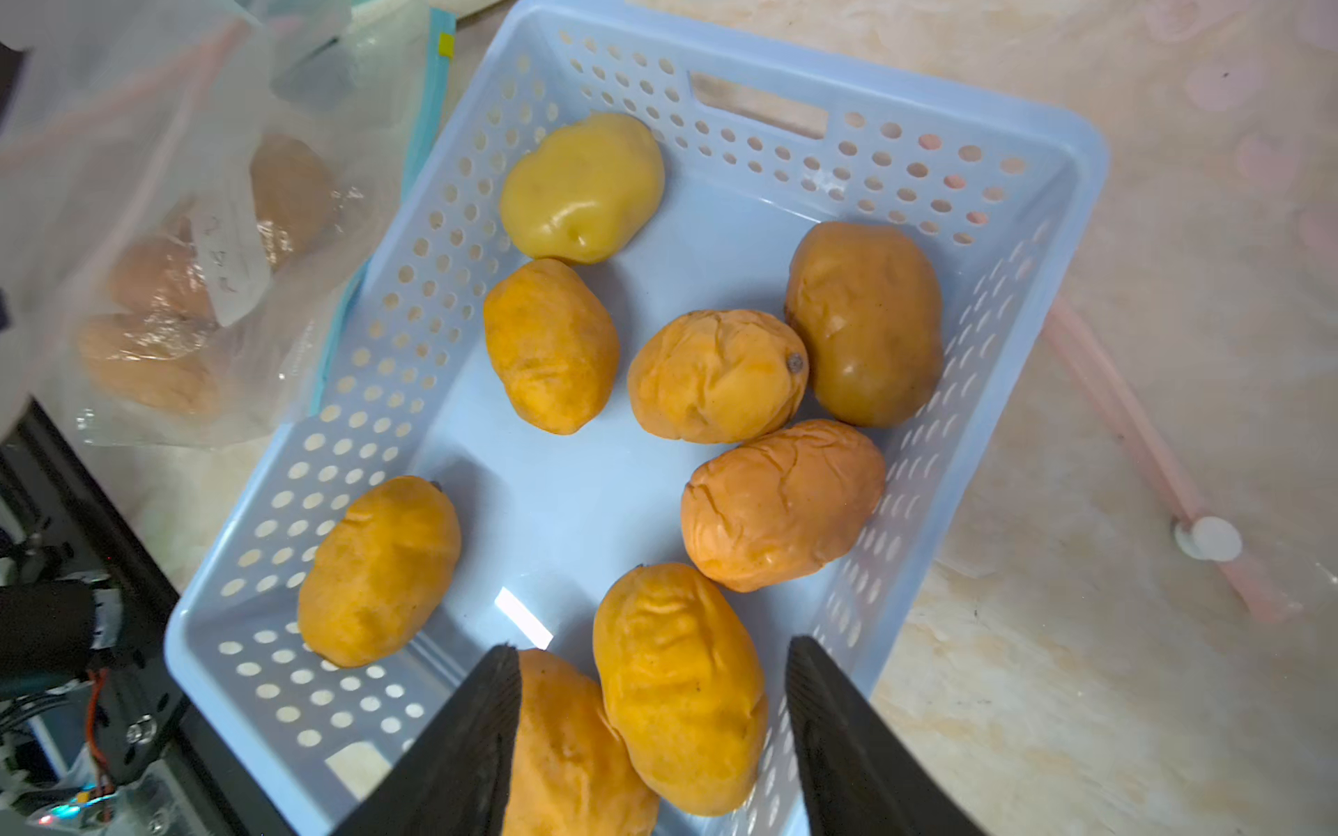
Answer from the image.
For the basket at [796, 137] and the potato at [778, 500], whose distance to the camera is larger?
the basket
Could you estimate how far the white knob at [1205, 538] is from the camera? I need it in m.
~0.187 m
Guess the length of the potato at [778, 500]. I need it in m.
~0.087 m
